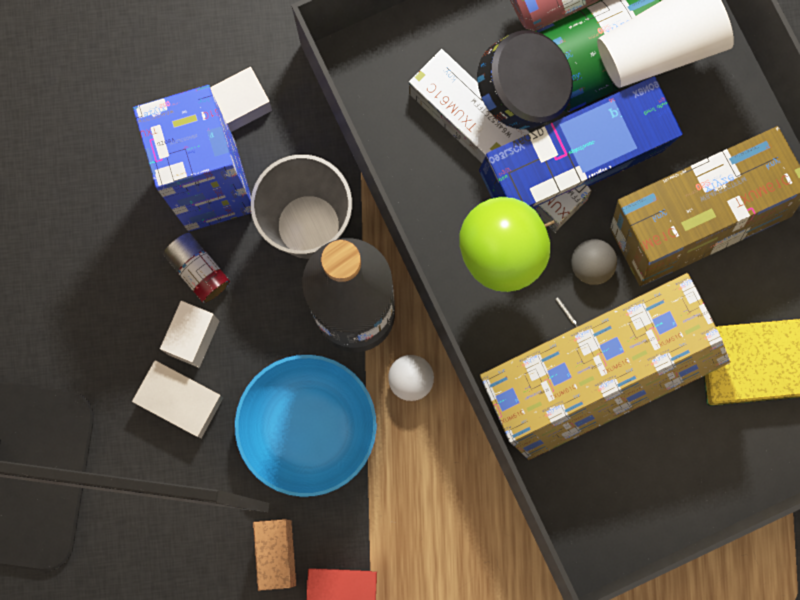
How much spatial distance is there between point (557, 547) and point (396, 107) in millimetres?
449

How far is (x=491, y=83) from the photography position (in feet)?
4.752

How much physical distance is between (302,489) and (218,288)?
206 millimetres

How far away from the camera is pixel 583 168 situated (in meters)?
1.478

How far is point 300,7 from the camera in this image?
4.880ft

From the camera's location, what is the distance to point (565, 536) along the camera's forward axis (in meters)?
1.526

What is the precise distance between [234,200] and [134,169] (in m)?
0.136

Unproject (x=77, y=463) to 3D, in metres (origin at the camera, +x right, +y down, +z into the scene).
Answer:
(-0.303, 0.154, 1.534)

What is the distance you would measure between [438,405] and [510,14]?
15.37 inches

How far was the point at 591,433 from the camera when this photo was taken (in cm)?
153.9

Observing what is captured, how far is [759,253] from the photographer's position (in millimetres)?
1563

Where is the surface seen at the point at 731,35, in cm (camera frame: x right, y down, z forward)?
(29.6, -23.7, 146.0)

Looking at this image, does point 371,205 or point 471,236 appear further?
point 371,205

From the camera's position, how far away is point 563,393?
4.752 feet

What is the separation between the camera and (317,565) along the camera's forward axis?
1.528 m

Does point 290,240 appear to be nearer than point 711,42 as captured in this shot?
No

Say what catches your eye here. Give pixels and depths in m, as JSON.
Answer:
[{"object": "box", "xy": [194, 158], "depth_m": 1.381}, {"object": "ball", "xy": [594, 262], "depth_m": 1.521}]

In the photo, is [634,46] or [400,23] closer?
[634,46]
